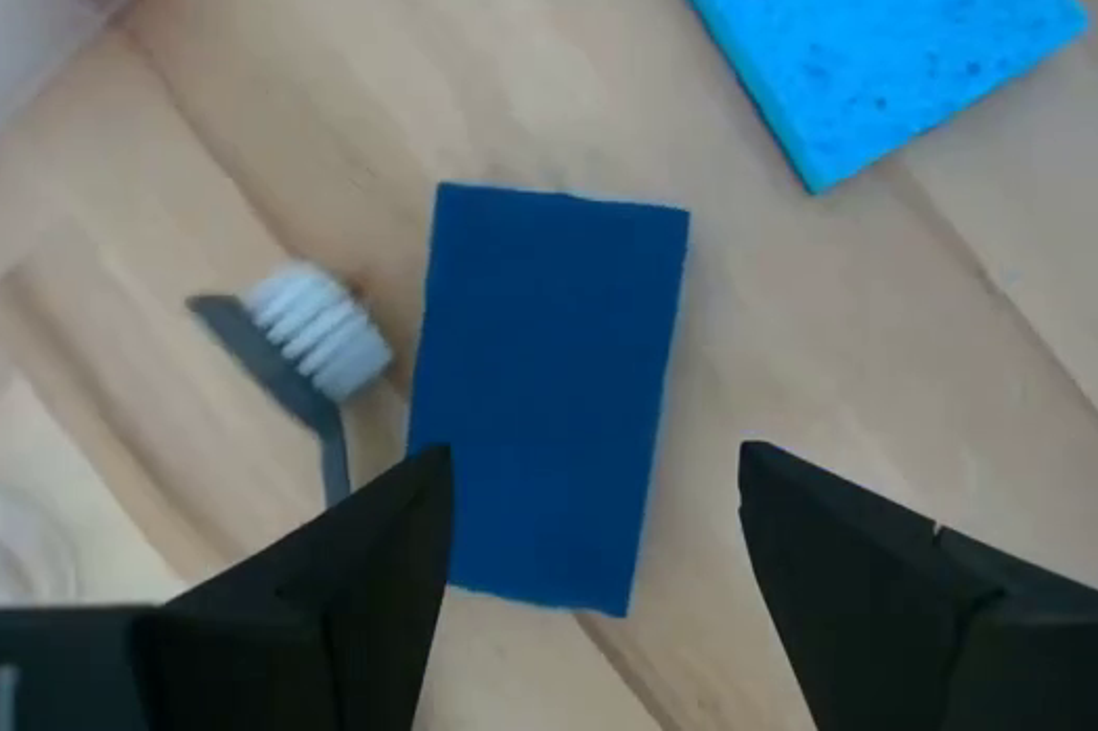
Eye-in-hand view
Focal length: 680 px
Measured across, the blue sponge at (556,273) comes to 63 mm.
Seen from the camera, the blue sponge at (556,273) lies at a depth of 169 mm.
Taking its longest dimension, the blue sponge at (556,273) measures about 104 mm.
